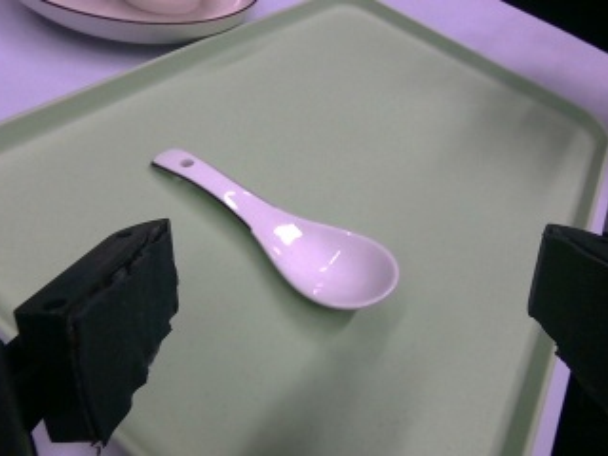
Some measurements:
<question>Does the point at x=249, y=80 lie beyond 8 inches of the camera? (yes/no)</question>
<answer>yes</answer>
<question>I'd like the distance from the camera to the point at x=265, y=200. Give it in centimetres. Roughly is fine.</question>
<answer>Estimated at 21 centimetres.</answer>
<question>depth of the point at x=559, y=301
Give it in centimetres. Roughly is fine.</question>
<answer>I'd say 8 centimetres.</answer>
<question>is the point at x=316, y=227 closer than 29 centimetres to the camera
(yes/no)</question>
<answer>yes</answer>
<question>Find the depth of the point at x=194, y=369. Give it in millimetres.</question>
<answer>154 millimetres.</answer>
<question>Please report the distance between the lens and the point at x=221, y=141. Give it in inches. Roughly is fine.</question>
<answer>It's 9 inches away.</answer>
